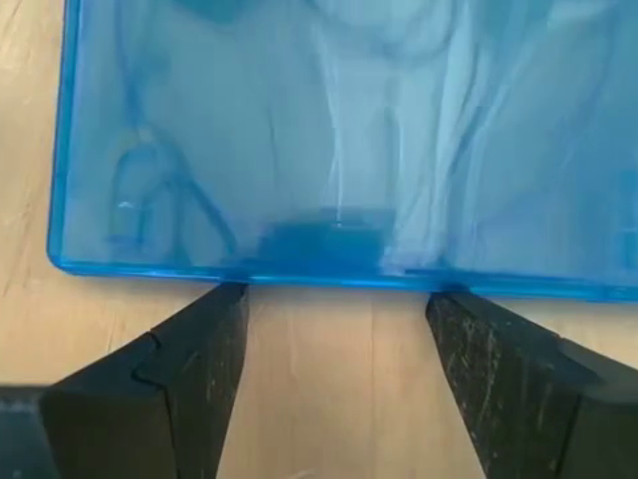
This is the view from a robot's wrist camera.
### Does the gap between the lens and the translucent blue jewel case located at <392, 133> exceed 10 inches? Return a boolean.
False

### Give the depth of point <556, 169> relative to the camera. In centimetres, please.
12 centimetres.

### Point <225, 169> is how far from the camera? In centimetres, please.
12 centimetres.

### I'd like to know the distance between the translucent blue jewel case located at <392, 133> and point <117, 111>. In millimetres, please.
76 millimetres.

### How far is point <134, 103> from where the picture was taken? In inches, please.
5 inches.

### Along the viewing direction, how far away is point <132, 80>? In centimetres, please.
12 centimetres.

